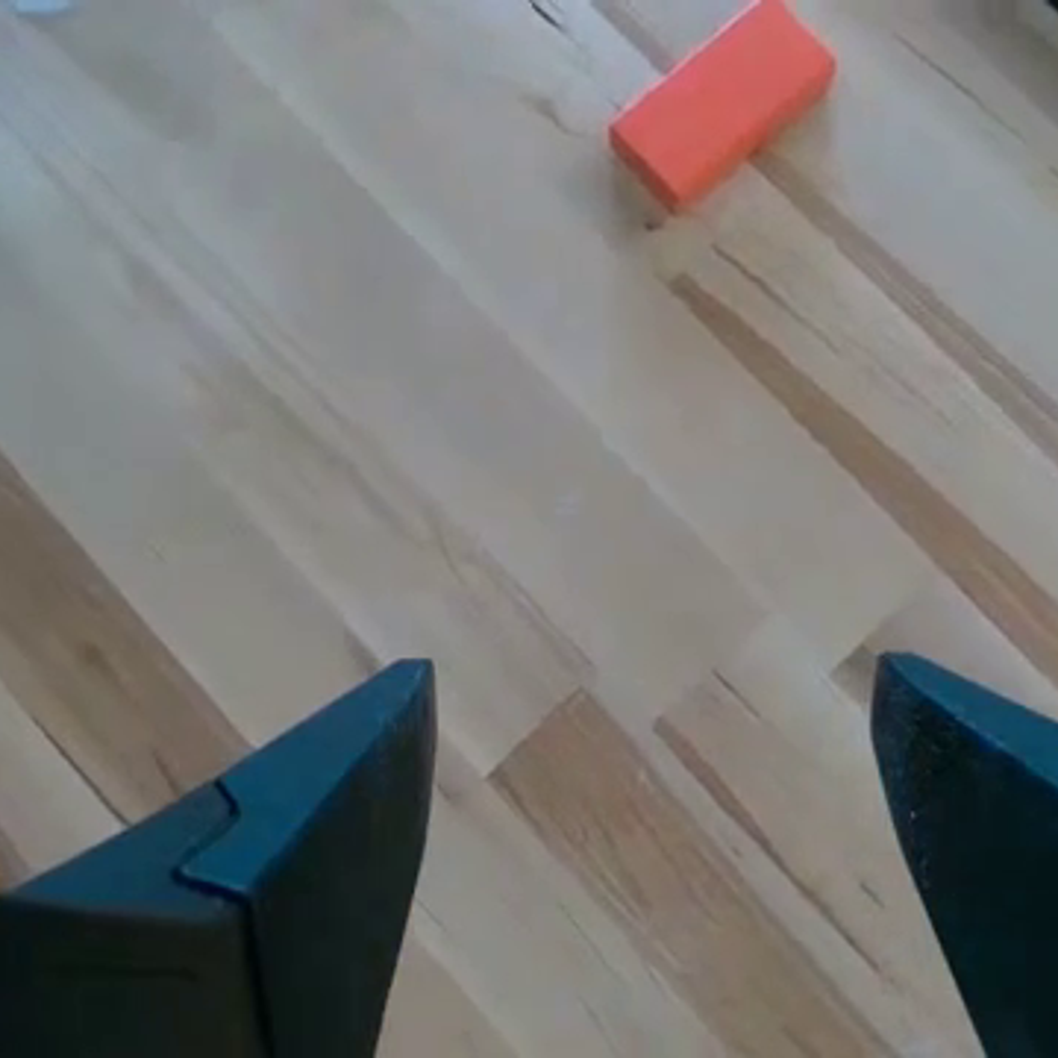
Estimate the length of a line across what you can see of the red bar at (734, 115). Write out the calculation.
Actual size ≈ 3.4 cm
Edge pixels: (685, 57), (763, 149)
Size in pixels = sqrt((763 - 685)^2 + (149 - 57)^2) = 121 px
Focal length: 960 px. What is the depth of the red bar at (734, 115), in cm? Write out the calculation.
Depth = focal length * actual size / size in pixels = 960 * 3.4 / 121 = 27.0 cm
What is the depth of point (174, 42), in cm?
29.6
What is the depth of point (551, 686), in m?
0.273
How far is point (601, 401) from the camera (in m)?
0.279
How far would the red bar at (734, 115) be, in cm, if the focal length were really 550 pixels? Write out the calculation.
Depth = focal length * actual size / size in pixels = 550 * 3.4 / 121 = 15.5 cm
